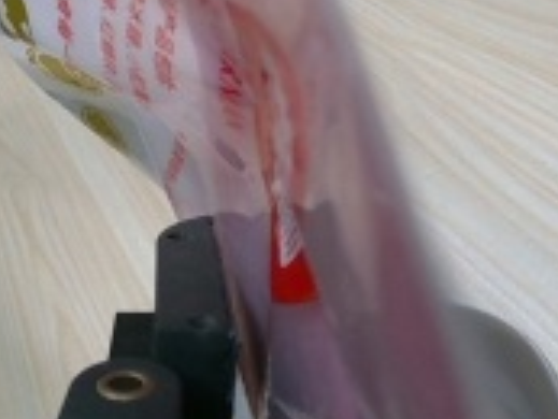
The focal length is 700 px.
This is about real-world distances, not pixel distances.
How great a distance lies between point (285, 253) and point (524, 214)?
0.714ft

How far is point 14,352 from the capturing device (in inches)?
11.44

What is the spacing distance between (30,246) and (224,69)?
0.830ft

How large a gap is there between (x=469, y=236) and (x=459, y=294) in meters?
0.032

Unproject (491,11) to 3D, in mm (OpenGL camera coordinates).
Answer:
(112, 106, -399)

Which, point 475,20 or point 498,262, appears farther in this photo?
point 475,20

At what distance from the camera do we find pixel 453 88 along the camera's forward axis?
14.17 inches

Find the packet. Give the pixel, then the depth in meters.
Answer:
(208, 56), 0.114 meters

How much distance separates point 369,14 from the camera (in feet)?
1.373

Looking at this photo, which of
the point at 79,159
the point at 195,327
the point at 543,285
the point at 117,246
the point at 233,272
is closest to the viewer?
the point at 195,327

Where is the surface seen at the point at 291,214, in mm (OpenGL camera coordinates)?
(2, -1, -103)

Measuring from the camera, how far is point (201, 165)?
129mm

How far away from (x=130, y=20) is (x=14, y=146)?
0.303m

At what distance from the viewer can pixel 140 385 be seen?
0.075 metres

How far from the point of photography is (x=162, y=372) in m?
0.077

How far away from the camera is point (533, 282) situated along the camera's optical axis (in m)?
0.275

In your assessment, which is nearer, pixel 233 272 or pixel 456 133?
pixel 233 272

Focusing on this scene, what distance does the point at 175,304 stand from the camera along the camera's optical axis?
0.292 feet
